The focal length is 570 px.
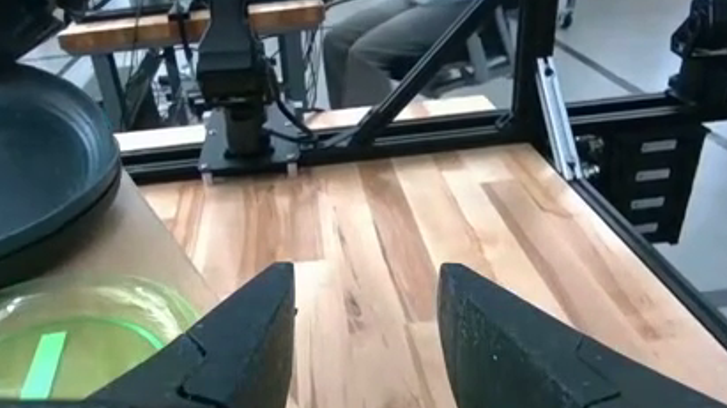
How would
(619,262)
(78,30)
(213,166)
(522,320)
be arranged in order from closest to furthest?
(522,320)
(619,262)
(213,166)
(78,30)

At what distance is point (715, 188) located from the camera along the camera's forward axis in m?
2.879

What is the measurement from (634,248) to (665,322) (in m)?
0.110

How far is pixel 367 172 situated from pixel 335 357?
336mm

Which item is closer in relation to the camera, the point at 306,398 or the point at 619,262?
the point at 306,398

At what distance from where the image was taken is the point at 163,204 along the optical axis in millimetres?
706

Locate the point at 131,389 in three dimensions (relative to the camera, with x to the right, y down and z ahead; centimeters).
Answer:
(-2.4, 2.0, 5.9)

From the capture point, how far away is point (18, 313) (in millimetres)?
285

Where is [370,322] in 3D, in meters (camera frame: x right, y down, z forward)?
(0.005, 0.103, 0.504)

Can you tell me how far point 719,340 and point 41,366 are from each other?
1.573 feet

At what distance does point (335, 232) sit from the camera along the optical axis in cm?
63.6

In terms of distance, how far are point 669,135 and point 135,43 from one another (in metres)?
1.596

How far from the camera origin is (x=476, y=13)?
714mm

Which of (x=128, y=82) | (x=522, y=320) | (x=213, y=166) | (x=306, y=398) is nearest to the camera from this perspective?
(x=522, y=320)

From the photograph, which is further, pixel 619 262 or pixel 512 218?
pixel 512 218

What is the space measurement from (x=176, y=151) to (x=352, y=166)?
0.256m

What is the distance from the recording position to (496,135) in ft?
2.640

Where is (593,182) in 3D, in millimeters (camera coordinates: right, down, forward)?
(333, -32, 858)

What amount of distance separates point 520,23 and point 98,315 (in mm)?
625

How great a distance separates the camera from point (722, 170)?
3.037m

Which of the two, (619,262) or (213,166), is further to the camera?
(213,166)

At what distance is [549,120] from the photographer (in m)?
0.744

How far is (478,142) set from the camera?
31.66 inches
